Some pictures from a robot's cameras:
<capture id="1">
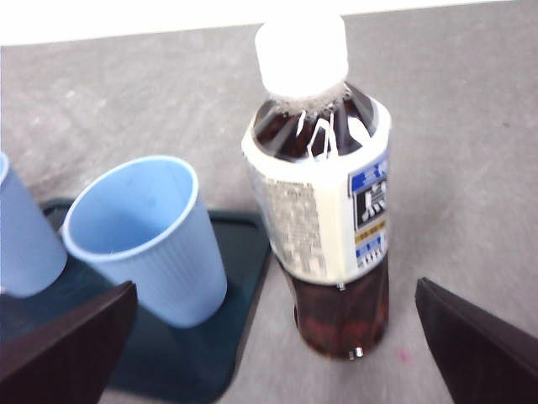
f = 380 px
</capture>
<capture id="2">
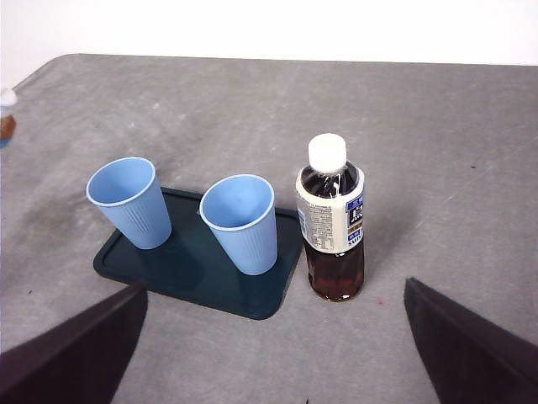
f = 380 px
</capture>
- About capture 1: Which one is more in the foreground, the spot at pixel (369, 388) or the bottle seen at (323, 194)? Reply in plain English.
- The closer one is the bottle seen at (323, 194).
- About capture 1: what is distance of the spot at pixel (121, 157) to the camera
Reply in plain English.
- It's roughly 44.7cm from the lens.
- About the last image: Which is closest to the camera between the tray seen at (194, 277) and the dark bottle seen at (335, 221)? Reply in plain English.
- The dark bottle is closest.
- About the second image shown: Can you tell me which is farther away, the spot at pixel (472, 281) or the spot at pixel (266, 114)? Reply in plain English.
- The spot at pixel (266, 114) is the farther one.
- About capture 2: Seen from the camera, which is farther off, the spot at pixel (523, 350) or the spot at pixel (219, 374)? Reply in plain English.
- The spot at pixel (219, 374) is further away.
